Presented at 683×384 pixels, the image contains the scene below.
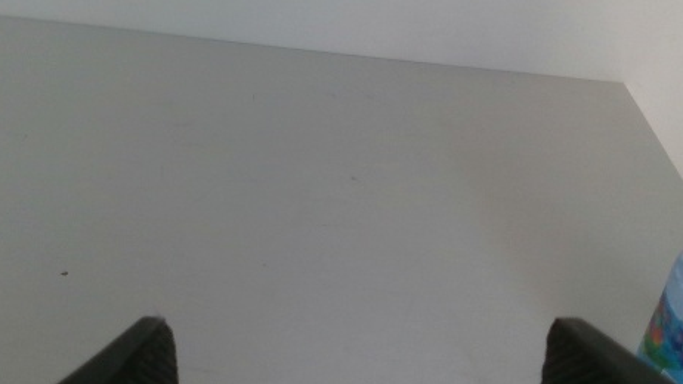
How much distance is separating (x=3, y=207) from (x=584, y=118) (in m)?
0.439

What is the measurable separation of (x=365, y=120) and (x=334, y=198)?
4.58 inches

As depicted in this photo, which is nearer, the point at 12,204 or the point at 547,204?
the point at 12,204

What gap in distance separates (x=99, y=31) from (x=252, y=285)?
382 millimetres

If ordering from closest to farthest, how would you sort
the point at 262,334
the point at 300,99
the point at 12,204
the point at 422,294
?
the point at 262,334 → the point at 422,294 → the point at 12,204 → the point at 300,99

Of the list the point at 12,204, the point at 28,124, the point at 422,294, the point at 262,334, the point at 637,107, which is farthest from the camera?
the point at 637,107

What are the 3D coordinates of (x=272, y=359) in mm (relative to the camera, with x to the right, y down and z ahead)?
(-32, 78, 311)

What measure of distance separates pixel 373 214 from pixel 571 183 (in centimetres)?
15.2

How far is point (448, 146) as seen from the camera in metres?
0.499

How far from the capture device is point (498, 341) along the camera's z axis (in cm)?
33.5

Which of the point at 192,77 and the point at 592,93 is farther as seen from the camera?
the point at 592,93

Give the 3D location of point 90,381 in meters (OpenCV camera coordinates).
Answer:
(-0.034, 0.026, 0.091)

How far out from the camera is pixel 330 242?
389 millimetres

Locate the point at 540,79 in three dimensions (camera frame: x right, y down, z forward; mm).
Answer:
(184, -105, 625)

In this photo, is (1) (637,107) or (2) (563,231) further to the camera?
(1) (637,107)

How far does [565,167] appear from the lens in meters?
0.487

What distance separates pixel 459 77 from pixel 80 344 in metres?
0.417

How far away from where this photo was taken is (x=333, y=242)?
38.9cm

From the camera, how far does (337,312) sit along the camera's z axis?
1.119 feet

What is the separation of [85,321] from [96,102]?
235 millimetres

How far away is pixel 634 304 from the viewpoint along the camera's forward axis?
368mm

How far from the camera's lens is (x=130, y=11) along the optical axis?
628mm

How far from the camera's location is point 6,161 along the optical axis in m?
0.428
